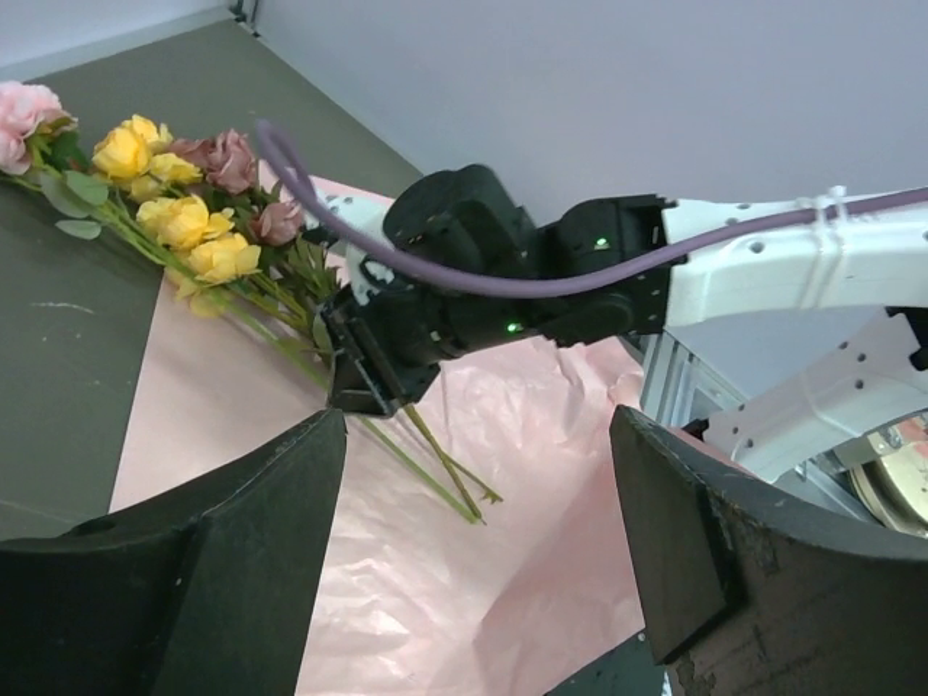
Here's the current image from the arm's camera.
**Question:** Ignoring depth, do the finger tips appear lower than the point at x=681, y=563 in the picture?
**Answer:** no

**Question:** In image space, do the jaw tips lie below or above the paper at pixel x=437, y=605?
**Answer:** above

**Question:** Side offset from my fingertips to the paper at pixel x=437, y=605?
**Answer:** left 3 cm

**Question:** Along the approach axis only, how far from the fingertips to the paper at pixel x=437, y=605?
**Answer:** 6 cm

